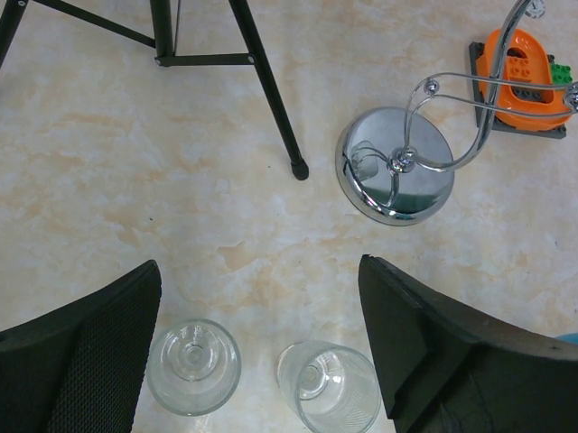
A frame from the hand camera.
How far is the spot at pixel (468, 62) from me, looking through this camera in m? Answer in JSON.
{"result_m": 0.554}
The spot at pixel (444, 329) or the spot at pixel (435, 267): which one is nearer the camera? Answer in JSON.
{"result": "spot at pixel (444, 329)"}
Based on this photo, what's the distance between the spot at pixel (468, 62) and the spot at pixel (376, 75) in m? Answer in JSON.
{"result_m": 0.144}
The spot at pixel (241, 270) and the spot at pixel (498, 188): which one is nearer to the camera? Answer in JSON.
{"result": "spot at pixel (241, 270)"}
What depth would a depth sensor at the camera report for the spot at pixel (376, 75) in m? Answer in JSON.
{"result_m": 0.513}
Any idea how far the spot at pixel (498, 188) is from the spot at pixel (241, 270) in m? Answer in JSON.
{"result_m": 0.345}
